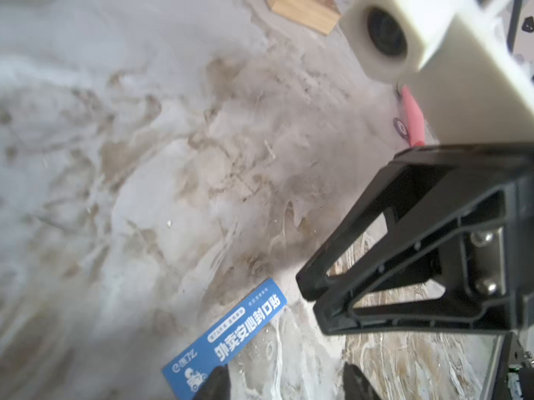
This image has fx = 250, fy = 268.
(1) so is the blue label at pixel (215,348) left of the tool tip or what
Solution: yes
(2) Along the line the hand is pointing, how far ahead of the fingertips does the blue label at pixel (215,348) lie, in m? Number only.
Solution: 0.032
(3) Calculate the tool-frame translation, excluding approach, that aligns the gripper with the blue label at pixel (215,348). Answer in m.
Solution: left 0.038; down 0.023
